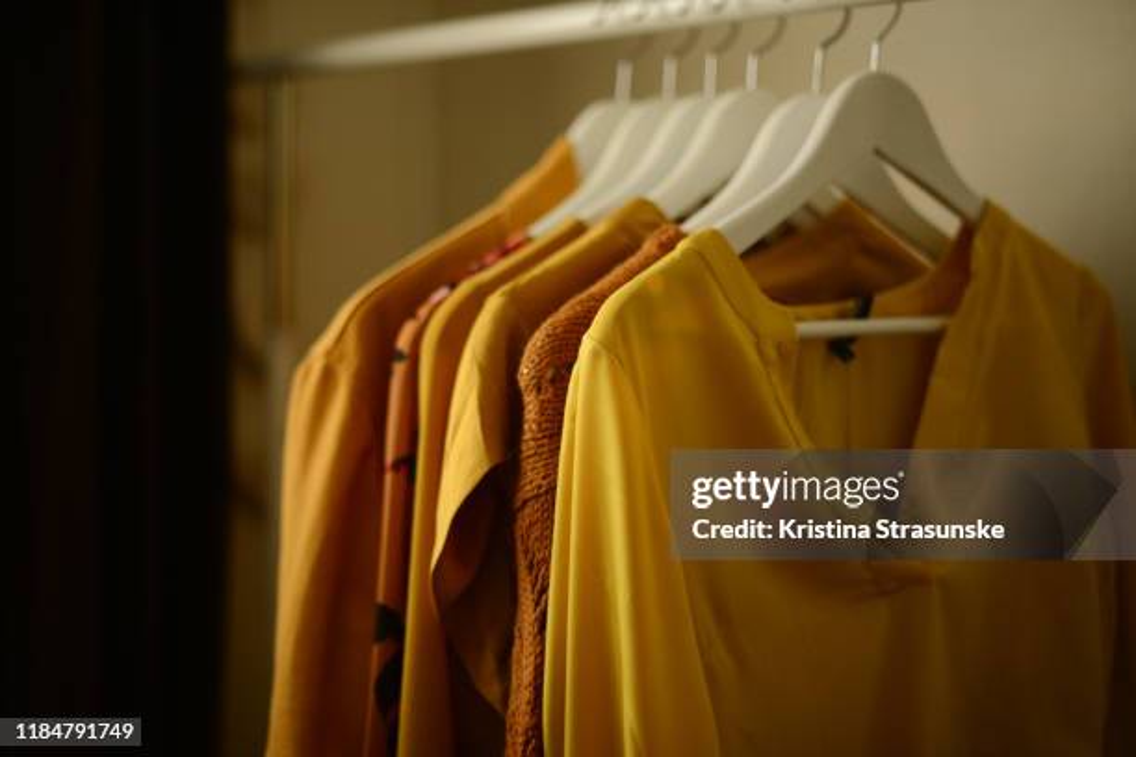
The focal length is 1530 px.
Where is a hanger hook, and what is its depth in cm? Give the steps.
Location: (761, 52)
Opposite edges: (747, 88), (784, 17)
Size in the image = √((784 - 747)² + (88 - 17)²) = 80 px
Real size ≈ 5.9 cm
Distance from the camera = focal length × real size / size in the image = 1530 × 5.9 / 80 = 112.8 cm
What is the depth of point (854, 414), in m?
1.084
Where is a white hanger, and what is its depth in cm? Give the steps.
Location: (771, 143)
Opposite edges: (691, 230), (851, 12)
Size in the image = √((851 - 691)² + (230 - 12)²) = 270 px
Real size ≈ 18.8 cm
Distance from the camera = focal length × real size / size in the image = 1530 × 18.8 / 270 = 106.5 cm
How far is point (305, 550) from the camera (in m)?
1.089
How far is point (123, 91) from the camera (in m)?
1.469
